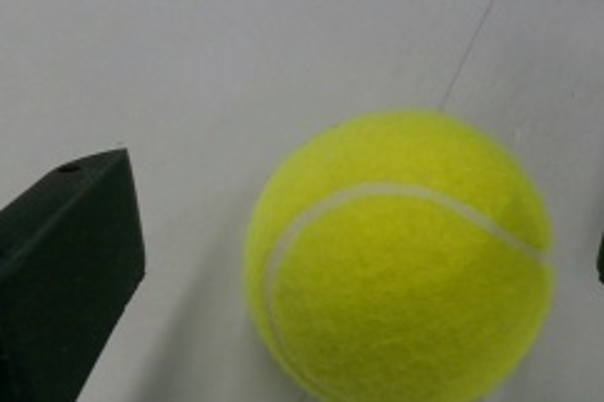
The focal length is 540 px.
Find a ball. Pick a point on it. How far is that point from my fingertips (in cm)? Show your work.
Where the fingertips would meet: at (360, 201), depth ~ 10.8 cm
Ball: at (400, 263), depth ~ 9.3 cm
Ahead = object depth - fingertip depth = 9.3 - 10.8 = -1.5 cm
Right of the fingertips ~ 0.6 cm
Down from the fingertips ~ 1.1 cm
Distance = sqrt(ahead**2 + right**2 + down**2) = sqrt((-1.5)**2 + 0.6**2 + 1.1**2) = 2.0 cm
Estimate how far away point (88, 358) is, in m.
0.082
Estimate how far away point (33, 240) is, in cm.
6.9
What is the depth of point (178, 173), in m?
0.155
